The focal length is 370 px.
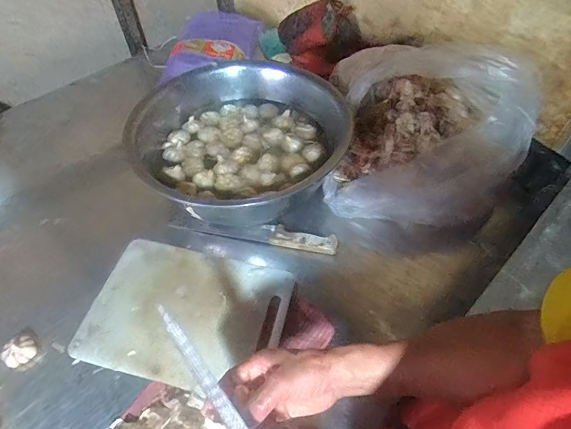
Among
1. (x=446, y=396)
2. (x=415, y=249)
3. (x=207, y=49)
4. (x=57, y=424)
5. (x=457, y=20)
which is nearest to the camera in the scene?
(x=446, y=396)

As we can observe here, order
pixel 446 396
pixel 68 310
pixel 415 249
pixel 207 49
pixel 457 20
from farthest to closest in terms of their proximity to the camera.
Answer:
pixel 207 49 > pixel 457 20 > pixel 415 249 > pixel 68 310 > pixel 446 396

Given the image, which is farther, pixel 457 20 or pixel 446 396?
pixel 457 20

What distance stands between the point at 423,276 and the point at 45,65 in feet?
4.025

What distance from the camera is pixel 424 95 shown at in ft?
2.589

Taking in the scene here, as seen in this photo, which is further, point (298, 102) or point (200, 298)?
point (298, 102)

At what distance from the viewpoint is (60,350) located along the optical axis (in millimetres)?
631

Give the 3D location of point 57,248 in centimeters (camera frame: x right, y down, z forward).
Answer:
(-47.7, 7.2, 76.7)

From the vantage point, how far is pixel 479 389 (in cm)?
40.6

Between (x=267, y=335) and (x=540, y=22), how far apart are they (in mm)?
831

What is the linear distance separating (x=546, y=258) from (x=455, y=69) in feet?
4.208

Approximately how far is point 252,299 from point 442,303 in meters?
0.342

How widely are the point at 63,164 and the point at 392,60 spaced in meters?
0.832

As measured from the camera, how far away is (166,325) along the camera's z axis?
63.9cm

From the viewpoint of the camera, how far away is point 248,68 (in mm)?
859

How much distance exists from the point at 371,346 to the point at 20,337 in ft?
1.894

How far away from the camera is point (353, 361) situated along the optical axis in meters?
0.409

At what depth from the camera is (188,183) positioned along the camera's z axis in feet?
2.443

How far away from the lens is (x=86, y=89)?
3.599ft

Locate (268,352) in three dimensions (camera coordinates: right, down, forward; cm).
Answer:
(-2.0, 16.2, 42.8)

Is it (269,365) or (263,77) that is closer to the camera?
(269,365)

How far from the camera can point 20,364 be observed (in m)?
0.612

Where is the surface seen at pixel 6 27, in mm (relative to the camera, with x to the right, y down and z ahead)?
(-775, -519, 1017)
